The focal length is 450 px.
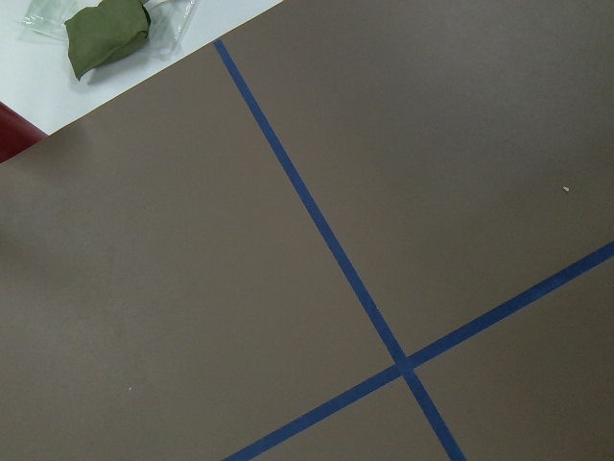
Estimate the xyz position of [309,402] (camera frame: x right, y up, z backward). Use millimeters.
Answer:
(2, -135, -355)

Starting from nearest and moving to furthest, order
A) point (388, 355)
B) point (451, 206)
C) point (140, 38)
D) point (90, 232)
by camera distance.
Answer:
point (388, 355) → point (451, 206) → point (90, 232) → point (140, 38)

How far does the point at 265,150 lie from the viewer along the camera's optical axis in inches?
17.35

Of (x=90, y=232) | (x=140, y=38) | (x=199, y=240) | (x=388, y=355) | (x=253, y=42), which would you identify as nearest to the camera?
(x=388, y=355)

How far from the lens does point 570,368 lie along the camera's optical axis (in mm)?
325

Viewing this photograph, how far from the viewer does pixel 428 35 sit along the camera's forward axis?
44.6 cm

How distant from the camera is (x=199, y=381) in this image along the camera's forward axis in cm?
37.8

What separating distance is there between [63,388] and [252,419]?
0.18 metres

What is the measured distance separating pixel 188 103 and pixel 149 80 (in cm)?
6.3

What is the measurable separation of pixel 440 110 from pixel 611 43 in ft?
0.54

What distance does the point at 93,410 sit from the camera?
0.39 m

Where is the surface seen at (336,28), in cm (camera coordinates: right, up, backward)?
(3.0, 21.6, -47.2)

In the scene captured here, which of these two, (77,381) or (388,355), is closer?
(388,355)

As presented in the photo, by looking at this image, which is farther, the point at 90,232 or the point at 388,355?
the point at 90,232

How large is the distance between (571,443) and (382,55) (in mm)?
371

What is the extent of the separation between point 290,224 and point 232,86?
17.3 centimetres

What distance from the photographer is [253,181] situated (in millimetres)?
431

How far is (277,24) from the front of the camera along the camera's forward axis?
49.0 centimetres

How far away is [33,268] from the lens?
1.473ft

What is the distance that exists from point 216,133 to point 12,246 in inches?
9.56

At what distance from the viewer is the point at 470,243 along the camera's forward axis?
37.0 centimetres

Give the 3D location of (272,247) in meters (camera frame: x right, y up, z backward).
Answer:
(-0.031, -0.013, -0.405)

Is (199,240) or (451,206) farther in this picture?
(199,240)
